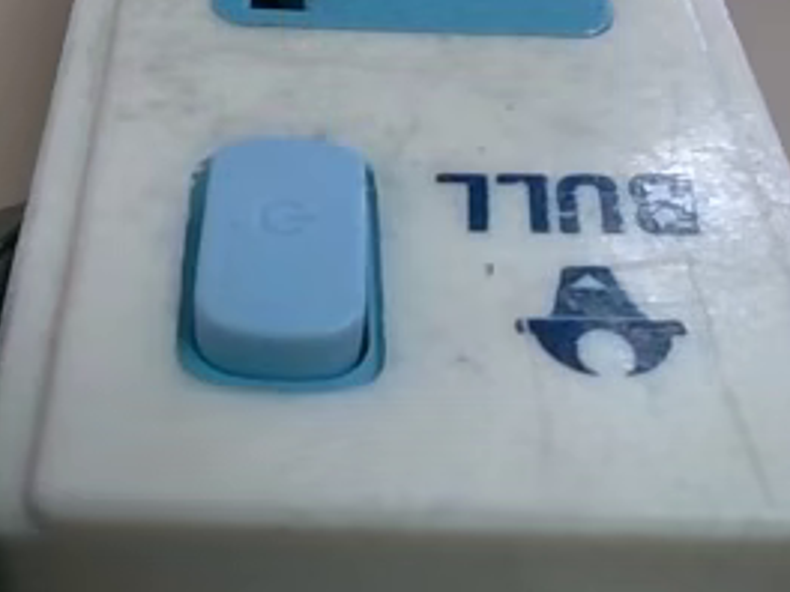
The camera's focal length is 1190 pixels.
> Please provide the camera-relative position of the switch as an (x, y, z) triple in centimeters, using the convention x right, y down, z forward.
(0.0, 0.8, 7.4)
> What are the camera-frame x, y, z coordinates of the power strip, in centimeters? The axes are x right, y down, z forward.
(0.9, 1.5, 7.0)
